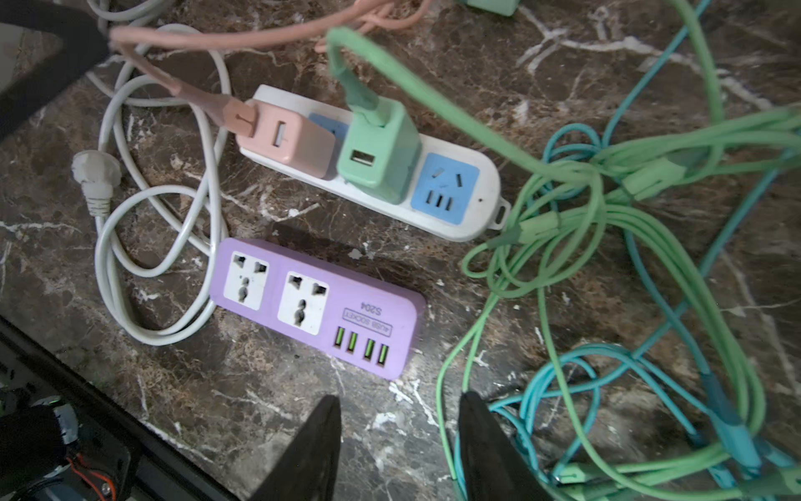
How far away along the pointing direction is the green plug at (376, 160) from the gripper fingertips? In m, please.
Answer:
0.074 meters.
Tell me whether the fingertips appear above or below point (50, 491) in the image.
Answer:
Above.
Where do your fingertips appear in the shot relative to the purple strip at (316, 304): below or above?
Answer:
Below.
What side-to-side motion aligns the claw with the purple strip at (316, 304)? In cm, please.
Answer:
Left by 5.4 centimeters.
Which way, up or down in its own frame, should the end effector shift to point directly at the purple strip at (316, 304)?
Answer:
Down.
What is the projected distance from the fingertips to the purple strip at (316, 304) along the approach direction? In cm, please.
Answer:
9.1 centimeters.
